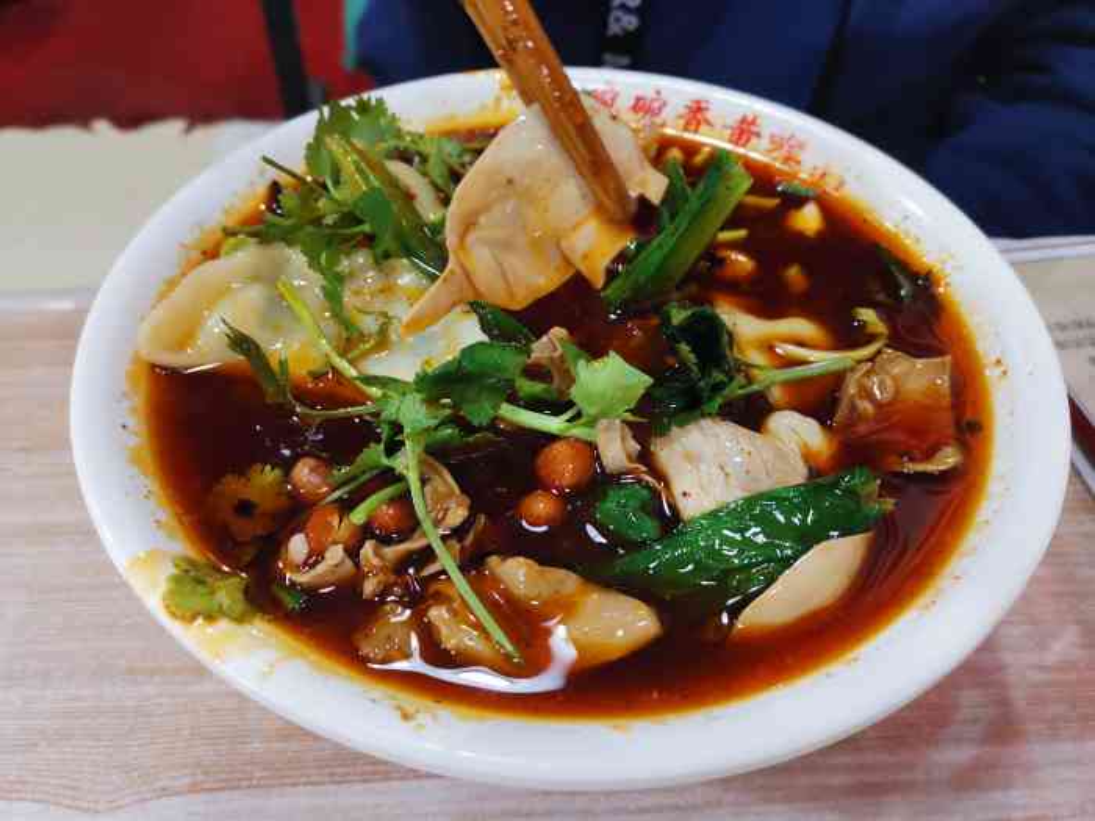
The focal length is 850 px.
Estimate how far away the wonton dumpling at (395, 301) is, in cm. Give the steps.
Edges: (351, 311), (472, 312)
Real size: about 3.1 cm
Apparent size = sqrt((472 - 351)^2 + (312 - 311)^2) = 121 px
Distance = focal length * real size / apparent size = 850 * 3.1 / 121 = 21.8 cm
